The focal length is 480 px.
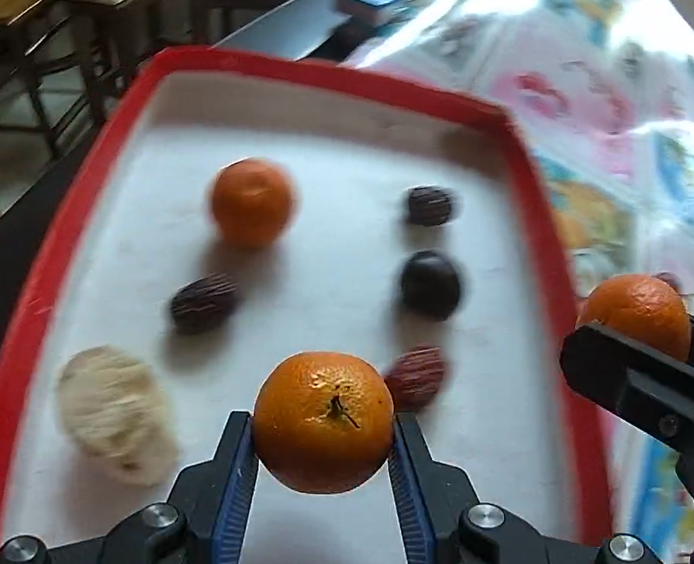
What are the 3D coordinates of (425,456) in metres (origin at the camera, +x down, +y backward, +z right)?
(0.037, -0.098, 0.017)

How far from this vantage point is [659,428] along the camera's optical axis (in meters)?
0.084

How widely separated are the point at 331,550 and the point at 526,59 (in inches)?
13.45

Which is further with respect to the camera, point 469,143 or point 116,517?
point 469,143

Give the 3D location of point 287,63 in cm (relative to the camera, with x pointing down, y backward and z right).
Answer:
(-11.8, -23.9, -3.1)

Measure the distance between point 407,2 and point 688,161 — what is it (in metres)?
0.272

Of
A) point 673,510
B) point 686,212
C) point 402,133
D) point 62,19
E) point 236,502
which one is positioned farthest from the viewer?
point 62,19

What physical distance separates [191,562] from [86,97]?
1.576 metres

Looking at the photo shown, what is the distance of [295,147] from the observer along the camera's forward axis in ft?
0.777

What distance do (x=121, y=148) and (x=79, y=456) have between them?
139mm

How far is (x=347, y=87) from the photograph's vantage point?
0.249 meters

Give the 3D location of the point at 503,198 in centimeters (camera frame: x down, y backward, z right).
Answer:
(-4.5, -24.5, 8.4)

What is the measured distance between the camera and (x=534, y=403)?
18.1cm

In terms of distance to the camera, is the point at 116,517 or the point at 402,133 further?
the point at 402,133

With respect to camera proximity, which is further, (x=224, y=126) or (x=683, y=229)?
(x=683, y=229)

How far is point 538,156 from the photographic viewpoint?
0.926 feet

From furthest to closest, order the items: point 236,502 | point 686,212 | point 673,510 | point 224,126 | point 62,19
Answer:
point 62,19, point 686,212, point 224,126, point 673,510, point 236,502

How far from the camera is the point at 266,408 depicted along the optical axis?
10.5cm

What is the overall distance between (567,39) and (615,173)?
0.445 ft

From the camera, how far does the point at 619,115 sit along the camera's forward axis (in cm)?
33.2

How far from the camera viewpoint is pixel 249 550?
0.131m

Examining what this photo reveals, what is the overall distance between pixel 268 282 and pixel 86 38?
1.295 meters

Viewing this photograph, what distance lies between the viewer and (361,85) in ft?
0.817
